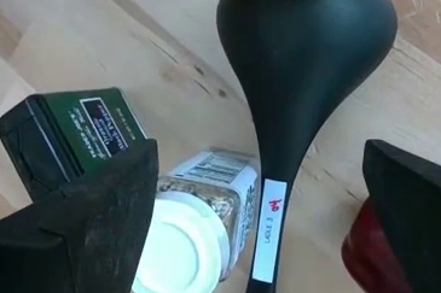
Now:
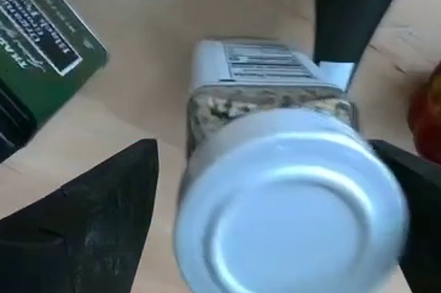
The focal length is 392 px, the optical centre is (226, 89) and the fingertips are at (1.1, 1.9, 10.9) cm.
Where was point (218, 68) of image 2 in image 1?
[185, 168]
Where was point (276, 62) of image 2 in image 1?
[223, 170]
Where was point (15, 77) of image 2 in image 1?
[86, 161]
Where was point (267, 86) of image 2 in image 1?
[197, 182]
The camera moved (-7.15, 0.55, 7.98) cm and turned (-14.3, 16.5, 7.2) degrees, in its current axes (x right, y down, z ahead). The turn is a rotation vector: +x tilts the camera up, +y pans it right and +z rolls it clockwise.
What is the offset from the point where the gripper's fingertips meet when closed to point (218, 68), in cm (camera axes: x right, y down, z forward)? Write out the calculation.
In image 1: (185, 168)
Lens distortion: small
With the camera's turn undone = (185, 168) rotated by (14.3, -16.5, -7.2) degrees = (71, 83)
Parallax in x = 71 − 218 = -147 px
Pixels from centre = 71 − 226 = -155 px
Depth = (focal length × move right − pixels from centre × move ahead) / parallax = (392 × (-7.15) − (-155) × 7.98) / (-147) = (-2802.8 − (-1236.9)) / (-147) = -1565.9 / (-147) = 10.7 cm
Right of the camera = (x − centre x) × depth / focal length = (218 − 226) × 10.7 / 392 = -0.2 cm
Down from the camera = (y − centre y) × depth / focal length = (68 − 89) × 10.7 / 392 = -0.6 cm
Offset = (right, down, depth) − fingertips = (-0.2, -0.6, 10.7) − (1.1, 1.9, 10.9) = (-1.3, -2.5, -0.2) cm
Would the fingertips close on that exact spot? no
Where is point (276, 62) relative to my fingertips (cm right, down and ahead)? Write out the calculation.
In image 1: (223, 170)
Lens distortion: small
With the camera's turn undone = (223, 170) rotated by (14.3, -16.5, -7.2) degrees = (112, 79)
Parallax in x = 112 − 276 = -164 px
Pixels from centre = 112 − 226 = -114 px
Depth = (focal length × move right − pixels from centre × move ahead) / parallax = (392 × (-7.15) − (-114) × 7.98) / (-164) = (-2802.8 − (-909.72)) / (-164) = -1893.08 / (-164) = 11.5 cm
Right of the camera = (x − centre x) × depth / focal length = (276 − 226) × 11.5 / 392 = 1.5 cm
Down from the camera = (y − centre y) × depth / focal length = (62 − 89) × 11.5 / 392 = -0.8 cm
Offset = (right, down, depth) − fingertips = (1.5, -0.8, 11.5) − (1.1, 1.9, 10.9) = (0.4, -2.7, 0.6) cm
Would the fingertips close on that exact spot? no
